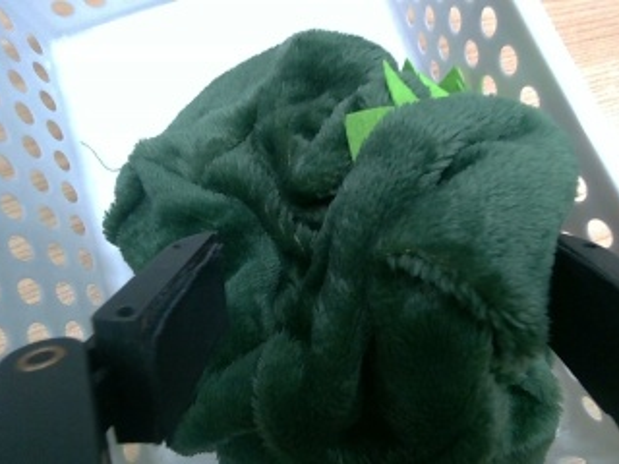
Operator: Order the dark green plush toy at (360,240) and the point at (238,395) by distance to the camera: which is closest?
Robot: dark green plush toy at (360,240)
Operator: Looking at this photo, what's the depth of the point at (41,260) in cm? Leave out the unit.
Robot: 14.0
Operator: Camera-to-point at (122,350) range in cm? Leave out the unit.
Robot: 6.5
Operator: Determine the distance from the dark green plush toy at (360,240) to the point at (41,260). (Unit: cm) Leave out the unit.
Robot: 11.3
